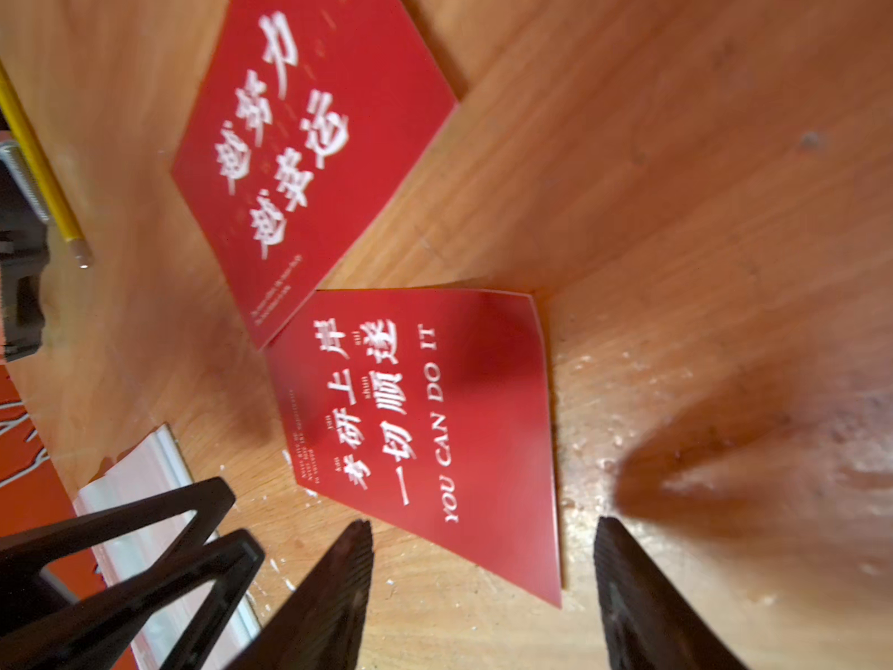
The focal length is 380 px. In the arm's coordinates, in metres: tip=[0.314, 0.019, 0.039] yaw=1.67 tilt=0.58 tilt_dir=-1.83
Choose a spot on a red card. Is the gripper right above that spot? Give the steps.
Red card: at (413, 380)
Going straight down, the gripper lands at: (527, 488)
Error right in the picture ~ -0.044 m
Error up in the picture ~ 0.023 m
Picture right, in the arm's axes = (cos(yaw), sin(yaw)) = (cos(1.67), sin(1.67)) = (-0.099, 0.995)
Picture up, in the arm's axes = (-sin(yaw), cos(yaw)) = (-0.995, -0.099)
Move = error right * picture right + error up * picture up = -0.044 * (-0.099, 0.995) + 0.023 * (-0.995, -0.099) = (-0.019, -0.046) m
Goal = tip + move = (0.314, 0.019) + (-0.019, -0.046) = (0.295, -0.027) m
Distance to move = sqrt((-0.019)**2 + (-0.046)**2) = 0.050 m
Lined up (within 0.02 m)? 0.050 >= 0.02, so no
